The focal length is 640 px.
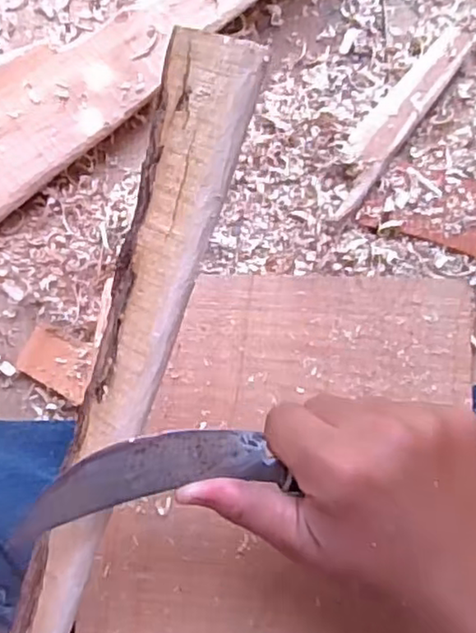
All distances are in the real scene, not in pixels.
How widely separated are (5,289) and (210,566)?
31.5 centimetres

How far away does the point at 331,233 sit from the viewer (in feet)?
1.81

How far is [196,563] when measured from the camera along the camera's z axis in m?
0.34

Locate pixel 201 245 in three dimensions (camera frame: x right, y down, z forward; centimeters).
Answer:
(-1.4, -2.6, 23.1)

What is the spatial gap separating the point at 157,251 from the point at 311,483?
0.10 metres

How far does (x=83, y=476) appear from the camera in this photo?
24.3 centimetres

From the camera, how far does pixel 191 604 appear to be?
13.15 inches

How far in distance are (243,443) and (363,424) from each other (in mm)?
48

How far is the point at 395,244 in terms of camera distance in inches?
21.78

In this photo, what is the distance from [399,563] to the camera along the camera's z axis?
0.825 ft

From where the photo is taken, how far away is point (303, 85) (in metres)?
0.56

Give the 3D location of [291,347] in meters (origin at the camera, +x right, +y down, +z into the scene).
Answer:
(0.026, 0.016, 0.349)

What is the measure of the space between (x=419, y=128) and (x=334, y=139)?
0.07 meters

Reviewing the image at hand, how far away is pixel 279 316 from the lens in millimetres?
352

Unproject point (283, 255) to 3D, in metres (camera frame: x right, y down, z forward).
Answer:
(0.034, -0.052, 0.554)

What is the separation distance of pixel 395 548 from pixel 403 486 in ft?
0.08

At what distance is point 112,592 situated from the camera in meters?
0.33

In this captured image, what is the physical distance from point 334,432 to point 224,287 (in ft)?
0.40
